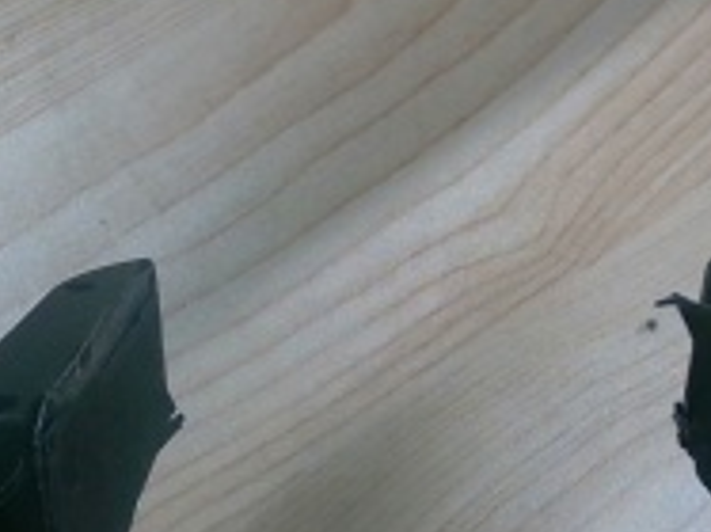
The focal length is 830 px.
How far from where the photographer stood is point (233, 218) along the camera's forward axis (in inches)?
6.29

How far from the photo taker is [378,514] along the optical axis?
14.3 cm

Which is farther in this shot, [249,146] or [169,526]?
[249,146]

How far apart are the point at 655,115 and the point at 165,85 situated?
0.100 m

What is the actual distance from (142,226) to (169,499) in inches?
2.03

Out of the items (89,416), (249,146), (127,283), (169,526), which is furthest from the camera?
(249,146)

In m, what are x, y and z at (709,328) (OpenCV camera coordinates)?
(0.035, 0.006, 0.079)

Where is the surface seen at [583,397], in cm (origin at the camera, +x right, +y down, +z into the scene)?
(4.3, 2.5, 15.3)

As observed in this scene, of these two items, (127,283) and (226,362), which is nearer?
(127,283)

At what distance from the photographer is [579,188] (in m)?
0.167

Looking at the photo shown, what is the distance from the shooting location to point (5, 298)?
15.2cm

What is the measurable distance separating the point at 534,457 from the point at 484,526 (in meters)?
0.016

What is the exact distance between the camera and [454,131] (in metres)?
0.169

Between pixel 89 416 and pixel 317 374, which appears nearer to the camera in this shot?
pixel 89 416

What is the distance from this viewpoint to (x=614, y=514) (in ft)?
0.479

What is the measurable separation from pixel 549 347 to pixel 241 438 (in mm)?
60

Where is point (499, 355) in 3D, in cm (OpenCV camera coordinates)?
(2.7, 1.7, 15.4)

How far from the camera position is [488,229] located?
6.39 inches

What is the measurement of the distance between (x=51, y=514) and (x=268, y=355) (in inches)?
3.08

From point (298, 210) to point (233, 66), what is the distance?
0.110 feet

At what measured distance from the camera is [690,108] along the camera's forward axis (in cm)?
17.4

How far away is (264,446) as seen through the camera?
14.6 cm

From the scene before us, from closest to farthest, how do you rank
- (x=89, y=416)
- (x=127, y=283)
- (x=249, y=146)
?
(x=89, y=416), (x=127, y=283), (x=249, y=146)
